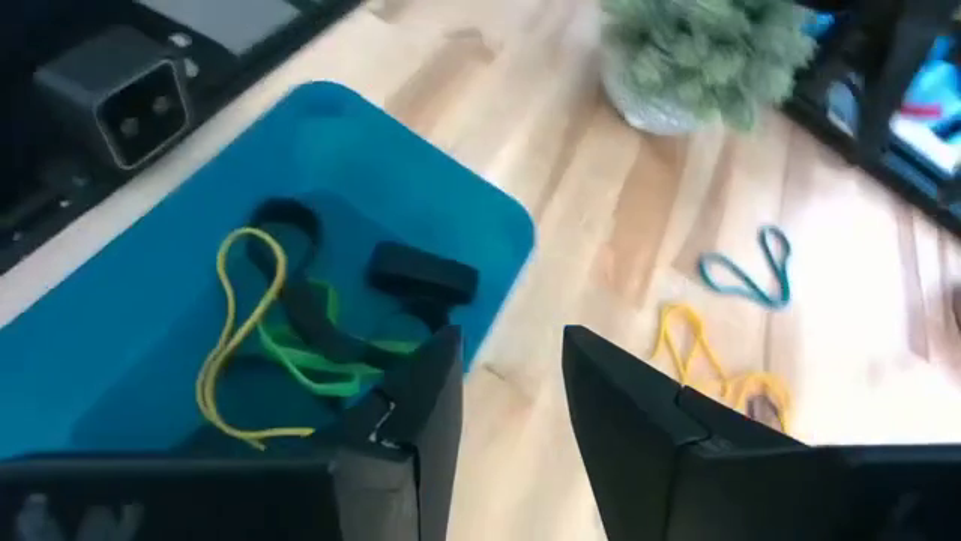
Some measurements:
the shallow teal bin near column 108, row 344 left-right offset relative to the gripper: left: 15.3 cm
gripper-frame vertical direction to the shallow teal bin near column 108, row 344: down
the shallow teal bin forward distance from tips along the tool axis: 6.9 cm
